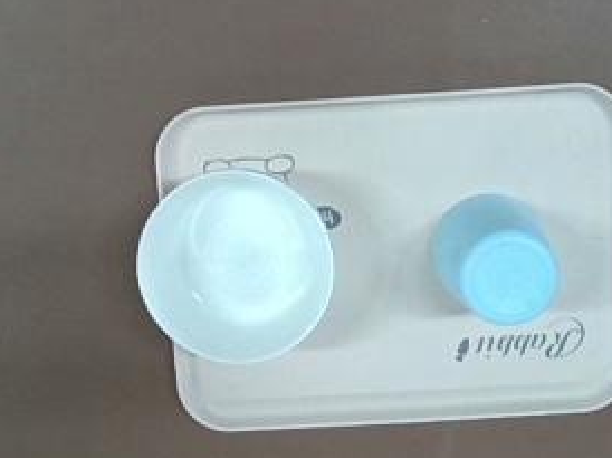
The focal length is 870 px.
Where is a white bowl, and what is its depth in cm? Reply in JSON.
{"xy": [233, 264], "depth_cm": 56.4}
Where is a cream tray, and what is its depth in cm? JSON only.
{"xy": [586, 135], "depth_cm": 56.0}
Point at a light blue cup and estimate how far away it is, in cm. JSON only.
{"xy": [496, 264], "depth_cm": 48.2}
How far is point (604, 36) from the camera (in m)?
0.55
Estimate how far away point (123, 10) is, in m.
0.56
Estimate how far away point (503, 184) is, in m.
0.57
